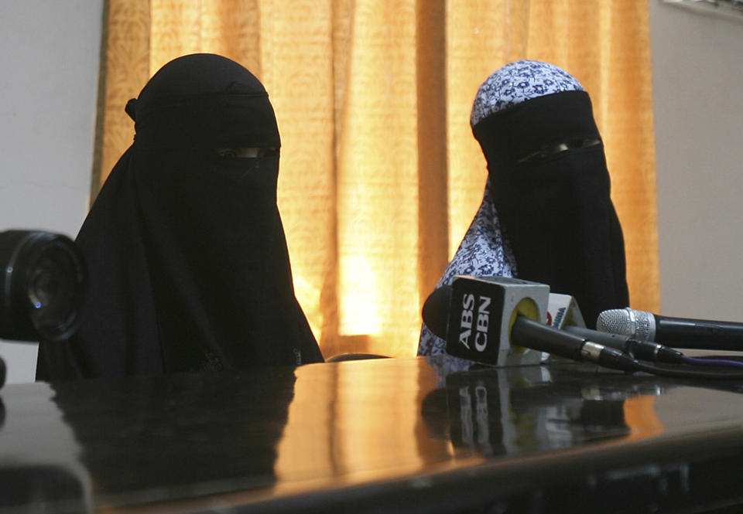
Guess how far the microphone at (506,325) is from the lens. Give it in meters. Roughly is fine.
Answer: 1.15
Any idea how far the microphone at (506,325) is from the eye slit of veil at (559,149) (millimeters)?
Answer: 625
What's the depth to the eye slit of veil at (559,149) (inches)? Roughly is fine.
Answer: 68
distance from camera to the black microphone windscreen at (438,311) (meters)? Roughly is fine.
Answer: 1.33
